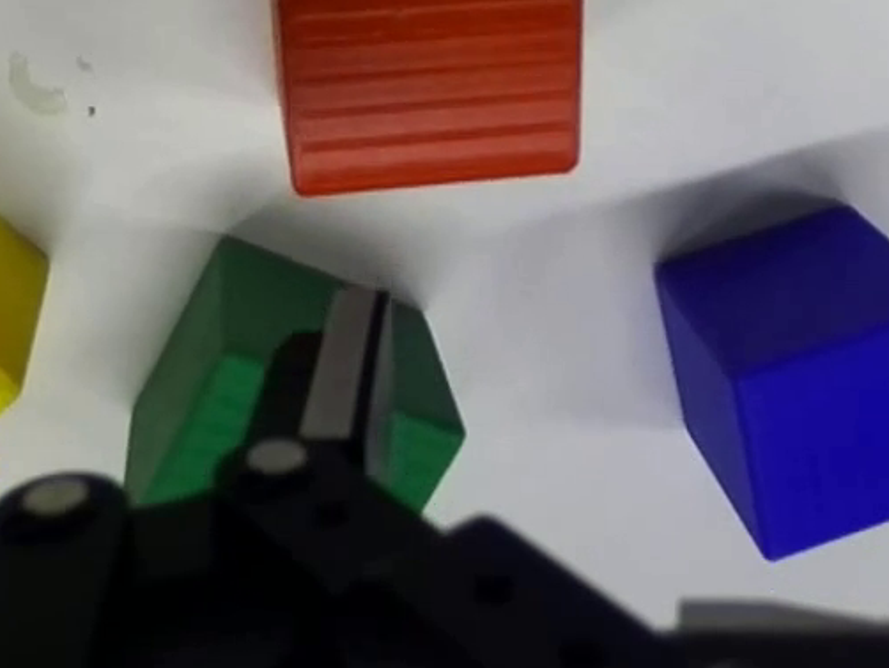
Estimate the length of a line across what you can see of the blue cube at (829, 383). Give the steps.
Real span: about 6.7 cm
Edge pixels: (777, 224), (877, 525)
Apparent span = sqrt((877 - 777)^2 + (525 - 224)^2) = 317 px
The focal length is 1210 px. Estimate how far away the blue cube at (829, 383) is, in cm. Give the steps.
Depth = focal length * real span / apparent span = 1210 * 6.7 / 317 = 25.6 cm
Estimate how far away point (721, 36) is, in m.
0.260
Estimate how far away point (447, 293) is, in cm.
27.1
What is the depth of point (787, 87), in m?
0.268
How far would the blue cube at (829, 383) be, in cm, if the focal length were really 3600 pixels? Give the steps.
Depth = focal length * real span / apparent span = 3600 * 6.7 / 317 = 76.1 cm
